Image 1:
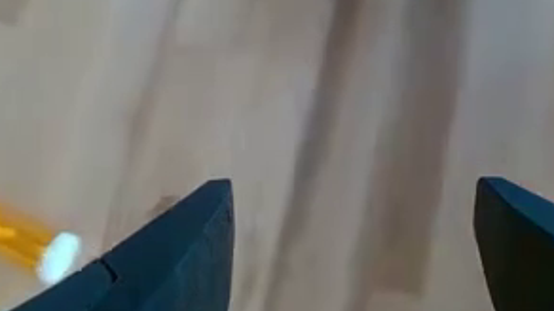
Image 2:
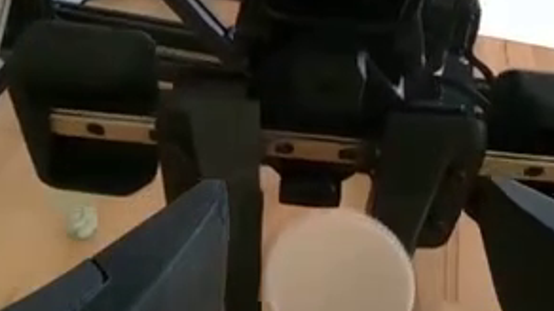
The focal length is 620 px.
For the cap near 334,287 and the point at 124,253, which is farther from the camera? the cap near 334,287
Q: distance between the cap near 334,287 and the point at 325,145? 8.3 centimetres
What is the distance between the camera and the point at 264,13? 18.1 centimetres
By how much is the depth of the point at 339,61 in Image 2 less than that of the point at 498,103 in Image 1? 19.1 centimetres
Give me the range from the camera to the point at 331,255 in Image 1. 35.3 centimetres
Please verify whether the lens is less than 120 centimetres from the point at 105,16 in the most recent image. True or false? true
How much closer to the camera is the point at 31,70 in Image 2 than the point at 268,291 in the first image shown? 16.9 centimetres
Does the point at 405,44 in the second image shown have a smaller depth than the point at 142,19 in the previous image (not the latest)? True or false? true
